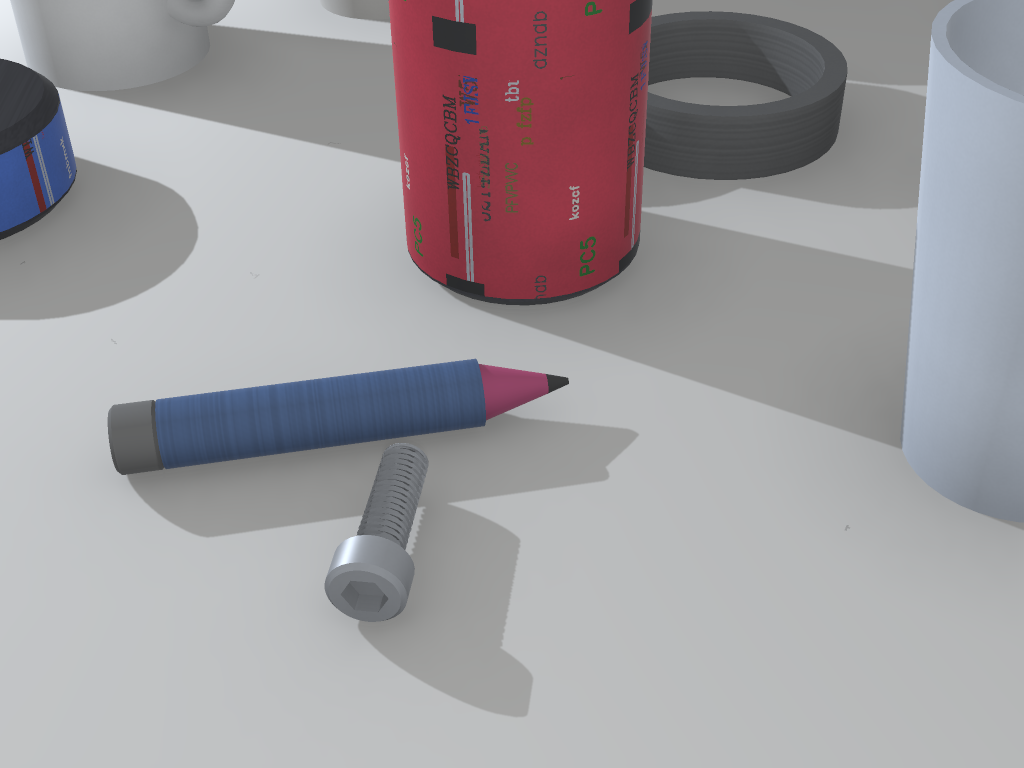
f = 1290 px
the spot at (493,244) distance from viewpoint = 0.373 m
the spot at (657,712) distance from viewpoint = 0.270 m
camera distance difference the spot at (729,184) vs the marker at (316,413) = 0.120 m
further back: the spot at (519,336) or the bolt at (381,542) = the spot at (519,336)
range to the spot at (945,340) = 0.295 m
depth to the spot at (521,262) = 0.375 m
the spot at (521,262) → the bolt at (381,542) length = 0.119 m
